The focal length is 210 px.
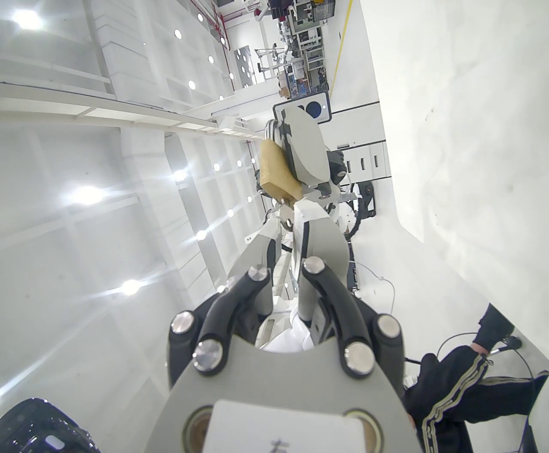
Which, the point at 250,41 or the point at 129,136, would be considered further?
the point at 250,41

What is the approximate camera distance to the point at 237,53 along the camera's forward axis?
5860 mm

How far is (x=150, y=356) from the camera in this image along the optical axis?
8.785ft

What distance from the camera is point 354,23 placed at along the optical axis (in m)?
2.75

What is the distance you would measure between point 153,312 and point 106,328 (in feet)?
2.22

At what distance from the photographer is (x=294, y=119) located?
150 millimetres

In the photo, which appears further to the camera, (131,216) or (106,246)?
(131,216)

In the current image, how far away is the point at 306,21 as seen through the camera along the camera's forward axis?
3.83 m

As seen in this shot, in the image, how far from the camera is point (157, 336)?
112.25 inches

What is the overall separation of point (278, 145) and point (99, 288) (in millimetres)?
3137

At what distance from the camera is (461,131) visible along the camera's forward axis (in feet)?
0.77

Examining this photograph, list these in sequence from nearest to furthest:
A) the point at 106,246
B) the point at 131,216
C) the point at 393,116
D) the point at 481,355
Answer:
the point at 393,116 < the point at 481,355 < the point at 106,246 < the point at 131,216

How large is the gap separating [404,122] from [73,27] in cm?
422.2

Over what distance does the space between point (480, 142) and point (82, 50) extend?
13.794 ft

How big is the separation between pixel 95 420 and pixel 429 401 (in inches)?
125.73

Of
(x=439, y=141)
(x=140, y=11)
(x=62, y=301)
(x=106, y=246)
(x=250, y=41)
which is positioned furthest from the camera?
(x=250, y=41)

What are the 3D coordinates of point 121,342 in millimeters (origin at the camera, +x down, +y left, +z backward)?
(1565, 1950, -2360)

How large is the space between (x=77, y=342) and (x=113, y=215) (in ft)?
4.88

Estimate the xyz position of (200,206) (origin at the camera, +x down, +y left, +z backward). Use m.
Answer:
(-0.186, 1.679, -4.385)

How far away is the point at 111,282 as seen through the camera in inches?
94.53

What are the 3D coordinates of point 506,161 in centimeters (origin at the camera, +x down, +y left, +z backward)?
(-5.0, -21.2, -18.0)

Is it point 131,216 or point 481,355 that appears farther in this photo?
point 131,216

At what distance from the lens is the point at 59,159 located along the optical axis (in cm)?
207.6
